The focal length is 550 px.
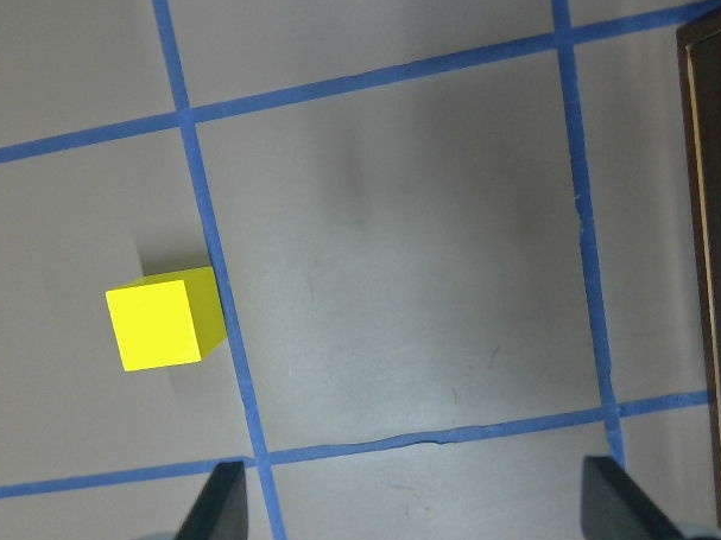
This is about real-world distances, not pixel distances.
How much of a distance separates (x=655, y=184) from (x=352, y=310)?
0.207 meters

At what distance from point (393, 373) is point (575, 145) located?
0.615 feet

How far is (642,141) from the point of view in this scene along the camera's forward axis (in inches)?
13.19

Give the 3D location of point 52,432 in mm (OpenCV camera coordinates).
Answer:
(-226, 120, 406)

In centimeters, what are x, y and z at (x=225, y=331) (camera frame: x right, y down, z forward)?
(-9.2, 4.2, 37.7)

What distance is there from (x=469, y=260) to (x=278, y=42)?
7.21 inches

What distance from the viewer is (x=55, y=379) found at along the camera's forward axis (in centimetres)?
39.8

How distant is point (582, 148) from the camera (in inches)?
13.33

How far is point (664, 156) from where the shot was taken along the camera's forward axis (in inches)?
13.20

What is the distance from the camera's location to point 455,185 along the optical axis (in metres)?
0.350

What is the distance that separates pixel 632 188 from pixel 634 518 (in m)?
0.272

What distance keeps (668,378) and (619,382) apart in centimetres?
3.1

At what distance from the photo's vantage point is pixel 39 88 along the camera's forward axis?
364mm

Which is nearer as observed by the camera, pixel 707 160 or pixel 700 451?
pixel 707 160

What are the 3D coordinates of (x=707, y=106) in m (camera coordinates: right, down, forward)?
(0.196, -0.093, 0.308)

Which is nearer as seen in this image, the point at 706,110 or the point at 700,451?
the point at 706,110

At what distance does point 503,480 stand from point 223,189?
27.5 centimetres

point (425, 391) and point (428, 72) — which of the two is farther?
point (425, 391)

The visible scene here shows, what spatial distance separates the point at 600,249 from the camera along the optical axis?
1.141 ft

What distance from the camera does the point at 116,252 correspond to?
14.88 inches

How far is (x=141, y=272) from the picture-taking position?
0.379 meters
